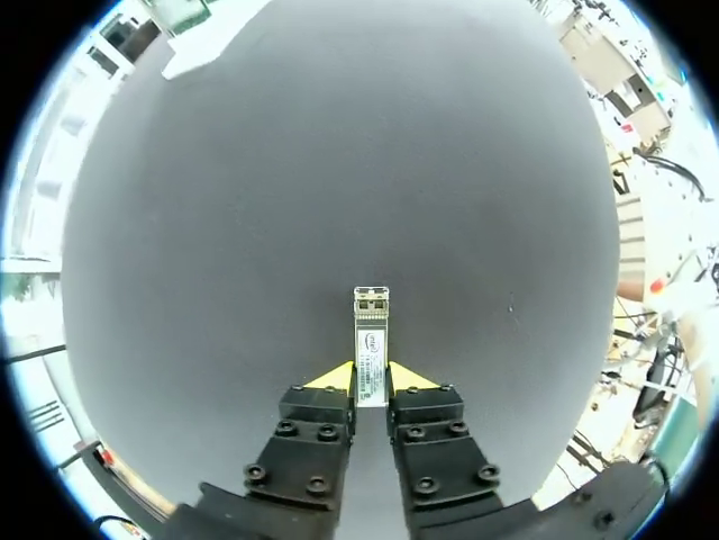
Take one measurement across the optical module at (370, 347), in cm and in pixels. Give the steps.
True size ≈ 1.4 cm
Opposite edges: (355, 347), (387, 347)
Size in the image = 387 - 355 = 32 px
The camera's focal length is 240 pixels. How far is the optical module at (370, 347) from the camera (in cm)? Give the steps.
Distance from the camera = focal length * true size / size in the image = 240 * 1.4 / 32 = 10.5 cm
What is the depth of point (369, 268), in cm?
10.8
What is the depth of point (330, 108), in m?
0.108
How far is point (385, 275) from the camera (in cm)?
10.9
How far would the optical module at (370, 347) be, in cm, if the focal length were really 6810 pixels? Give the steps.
Distance from the camera = focal length * true size / size in the image = 6810 * 1.4 / 32 = 297.9 cm
